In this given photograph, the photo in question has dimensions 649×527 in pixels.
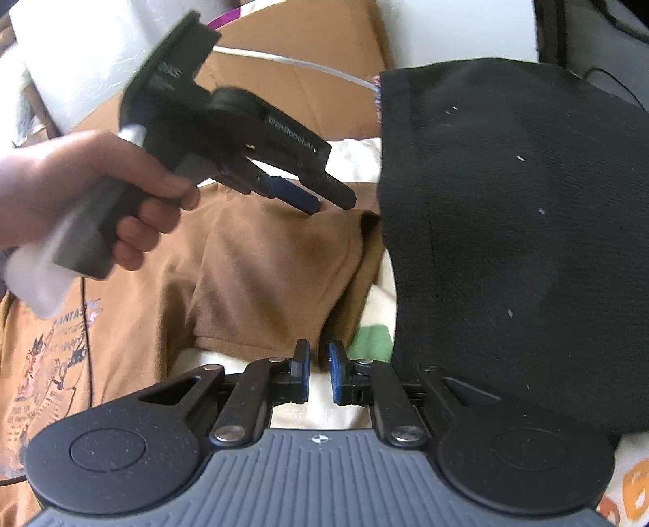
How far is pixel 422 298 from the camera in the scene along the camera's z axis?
0.445 feet

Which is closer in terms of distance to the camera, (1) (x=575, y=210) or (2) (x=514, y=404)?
(2) (x=514, y=404)

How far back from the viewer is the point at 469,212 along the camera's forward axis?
0.401 feet

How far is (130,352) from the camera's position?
0.725 ft

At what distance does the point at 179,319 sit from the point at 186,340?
0.023m

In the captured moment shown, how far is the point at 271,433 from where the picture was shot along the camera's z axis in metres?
0.058

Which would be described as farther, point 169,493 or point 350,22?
point 350,22

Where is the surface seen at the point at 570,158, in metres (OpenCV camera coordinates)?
(0.120, -0.058, 0.101)

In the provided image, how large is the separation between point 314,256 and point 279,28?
0.288 metres

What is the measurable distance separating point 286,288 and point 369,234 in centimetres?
7.5

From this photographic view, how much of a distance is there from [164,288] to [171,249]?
7.7cm

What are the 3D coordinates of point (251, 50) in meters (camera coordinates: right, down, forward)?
(-0.090, -0.283, 0.292)

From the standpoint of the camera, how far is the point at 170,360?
20.3 cm

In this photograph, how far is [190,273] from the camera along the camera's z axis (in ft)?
0.874

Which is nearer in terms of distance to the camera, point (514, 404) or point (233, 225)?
point (514, 404)

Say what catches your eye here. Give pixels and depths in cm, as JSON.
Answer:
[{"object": "brown T-shirt", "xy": [267, 267], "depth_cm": 23.3}]

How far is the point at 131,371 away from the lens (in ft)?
0.674

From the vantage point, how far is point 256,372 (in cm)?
8.5
